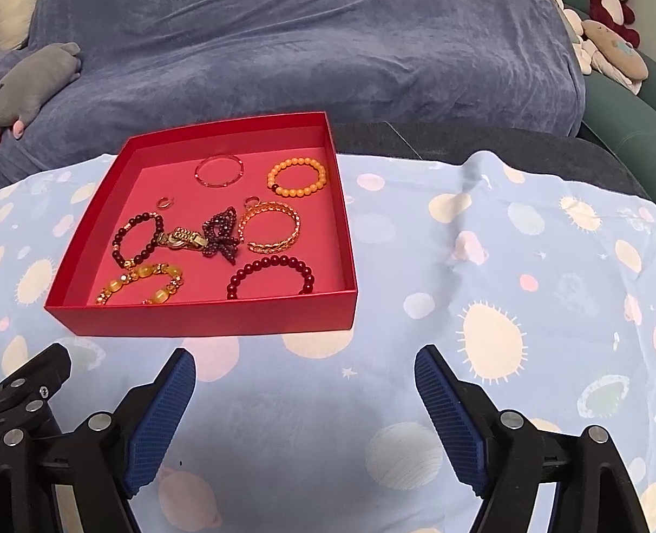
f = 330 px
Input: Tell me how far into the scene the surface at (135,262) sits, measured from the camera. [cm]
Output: 27.3 cm
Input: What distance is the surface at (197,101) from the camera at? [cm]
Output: 71.5 cm
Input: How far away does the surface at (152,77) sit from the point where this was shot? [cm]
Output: 73.6 cm
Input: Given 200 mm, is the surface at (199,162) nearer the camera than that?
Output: no
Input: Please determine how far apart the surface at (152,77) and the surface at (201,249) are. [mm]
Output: 781 mm
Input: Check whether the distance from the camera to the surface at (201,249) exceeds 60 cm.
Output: no
